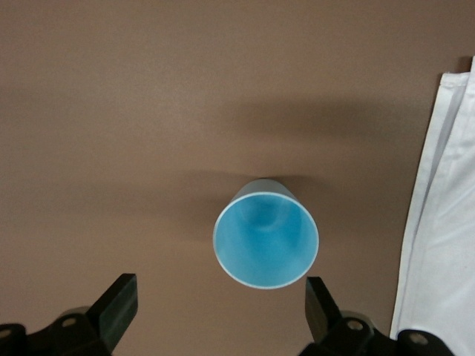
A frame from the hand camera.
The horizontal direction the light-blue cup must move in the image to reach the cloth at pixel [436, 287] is right.
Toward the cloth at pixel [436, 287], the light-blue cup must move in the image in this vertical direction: down.
